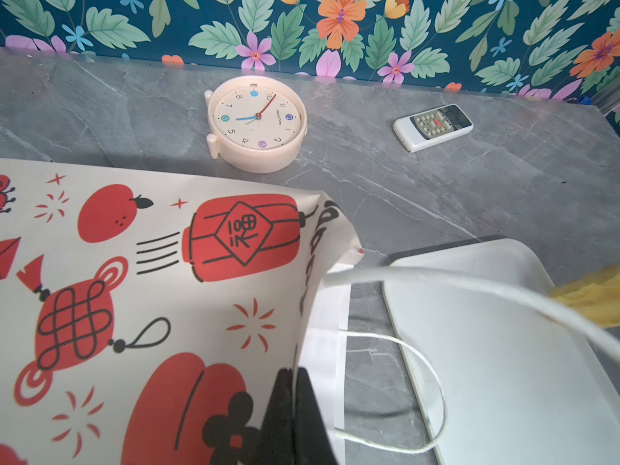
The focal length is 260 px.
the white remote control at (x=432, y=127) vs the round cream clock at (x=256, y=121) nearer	The round cream clock
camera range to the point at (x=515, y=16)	42.5 cm
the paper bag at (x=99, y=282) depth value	18.1 cm
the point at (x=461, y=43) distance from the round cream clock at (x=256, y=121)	37.7 cm
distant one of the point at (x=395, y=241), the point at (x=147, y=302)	The point at (x=395, y=241)
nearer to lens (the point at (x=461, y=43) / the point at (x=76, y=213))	The point at (x=76, y=213)
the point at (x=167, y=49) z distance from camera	38.8 cm
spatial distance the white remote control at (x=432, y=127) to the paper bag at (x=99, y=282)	44.8 cm
